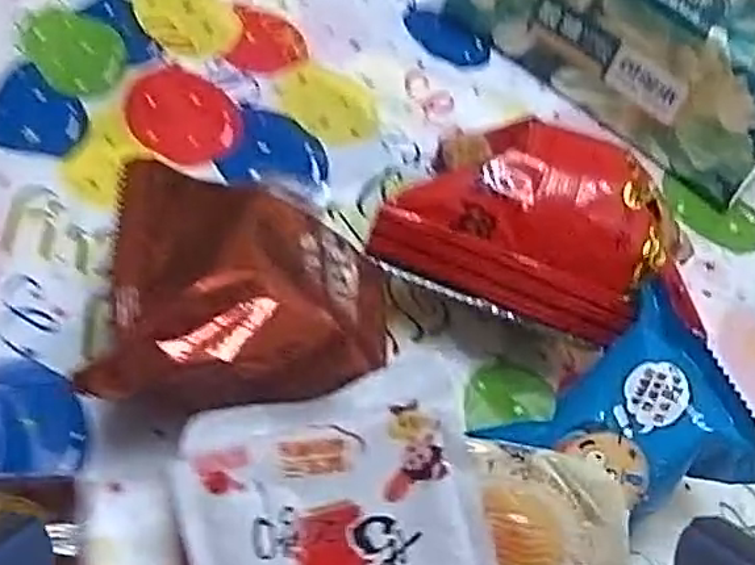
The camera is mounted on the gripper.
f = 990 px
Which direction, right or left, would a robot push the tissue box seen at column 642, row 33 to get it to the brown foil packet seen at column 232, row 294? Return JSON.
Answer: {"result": "left"}
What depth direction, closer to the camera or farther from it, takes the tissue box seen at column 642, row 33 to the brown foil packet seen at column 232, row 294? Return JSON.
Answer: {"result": "closer"}
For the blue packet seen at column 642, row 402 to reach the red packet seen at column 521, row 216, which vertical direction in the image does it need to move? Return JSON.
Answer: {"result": "up"}
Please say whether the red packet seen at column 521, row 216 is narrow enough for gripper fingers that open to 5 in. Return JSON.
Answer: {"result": true}
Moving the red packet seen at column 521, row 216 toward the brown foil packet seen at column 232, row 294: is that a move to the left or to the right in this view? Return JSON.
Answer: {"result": "left"}
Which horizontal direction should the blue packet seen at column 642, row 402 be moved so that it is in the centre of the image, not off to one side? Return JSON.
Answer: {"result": "left"}
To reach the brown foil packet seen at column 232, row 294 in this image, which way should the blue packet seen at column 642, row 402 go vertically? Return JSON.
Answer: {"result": "up"}
